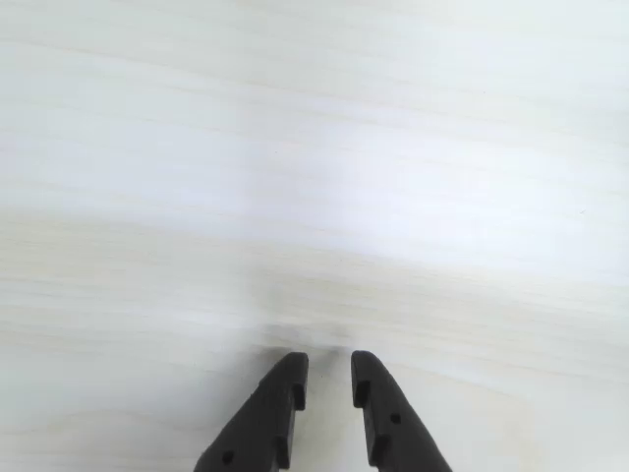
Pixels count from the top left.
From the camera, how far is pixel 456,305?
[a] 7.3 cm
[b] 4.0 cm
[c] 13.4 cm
c

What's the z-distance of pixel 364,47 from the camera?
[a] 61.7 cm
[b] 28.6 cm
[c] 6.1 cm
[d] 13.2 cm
d

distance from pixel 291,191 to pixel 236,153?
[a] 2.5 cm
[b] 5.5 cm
a

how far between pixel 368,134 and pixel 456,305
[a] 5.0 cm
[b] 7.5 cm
b

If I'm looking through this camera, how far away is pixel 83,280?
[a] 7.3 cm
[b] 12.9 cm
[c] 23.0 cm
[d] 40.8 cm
b

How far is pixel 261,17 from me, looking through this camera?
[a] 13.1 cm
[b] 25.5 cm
a

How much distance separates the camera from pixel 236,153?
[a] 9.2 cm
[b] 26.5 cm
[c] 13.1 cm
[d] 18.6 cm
c

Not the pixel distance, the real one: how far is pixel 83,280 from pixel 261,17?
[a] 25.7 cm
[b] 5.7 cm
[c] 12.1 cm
c

